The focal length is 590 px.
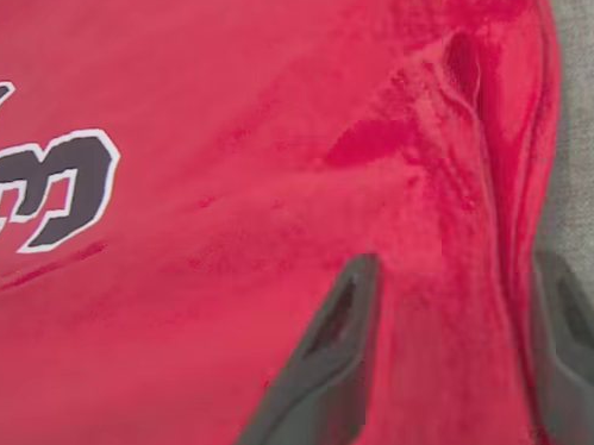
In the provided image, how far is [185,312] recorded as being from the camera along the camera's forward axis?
0.171 meters

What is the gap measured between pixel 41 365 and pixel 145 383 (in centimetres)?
4.8

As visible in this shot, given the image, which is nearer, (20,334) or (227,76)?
(227,76)

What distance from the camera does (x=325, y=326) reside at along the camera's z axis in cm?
9.4

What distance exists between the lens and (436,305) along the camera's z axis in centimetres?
12.4

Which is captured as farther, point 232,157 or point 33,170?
point 33,170

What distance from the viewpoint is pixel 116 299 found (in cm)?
18.6

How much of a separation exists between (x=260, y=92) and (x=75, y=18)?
0.117 meters

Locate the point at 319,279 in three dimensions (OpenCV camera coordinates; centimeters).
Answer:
(0.6, 1.4, 14.7)

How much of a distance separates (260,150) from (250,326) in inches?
1.92

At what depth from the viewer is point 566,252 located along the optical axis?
0.108m

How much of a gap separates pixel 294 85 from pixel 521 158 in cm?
7.5

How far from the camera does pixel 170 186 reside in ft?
0.615

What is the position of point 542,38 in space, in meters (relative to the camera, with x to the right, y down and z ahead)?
(0.052, -0.040, 0.120)

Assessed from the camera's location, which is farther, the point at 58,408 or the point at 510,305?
the point at 58,408

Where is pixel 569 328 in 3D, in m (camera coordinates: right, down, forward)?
(0.041, 0.016, 0.083)

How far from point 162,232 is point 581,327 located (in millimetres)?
123

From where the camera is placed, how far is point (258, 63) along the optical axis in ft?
0.592

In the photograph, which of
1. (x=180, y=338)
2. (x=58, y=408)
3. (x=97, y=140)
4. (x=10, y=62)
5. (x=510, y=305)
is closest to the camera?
(x=510, y=305)

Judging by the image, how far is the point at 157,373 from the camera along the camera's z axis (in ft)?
0.554

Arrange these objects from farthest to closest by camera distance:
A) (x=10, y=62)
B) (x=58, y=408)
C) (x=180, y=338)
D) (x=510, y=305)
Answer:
(x=10, y=62)
(x=58, y=408)
(x=180, y=338)
(x=510, y=305)

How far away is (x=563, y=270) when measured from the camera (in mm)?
94

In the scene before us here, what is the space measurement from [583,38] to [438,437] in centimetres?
9.1
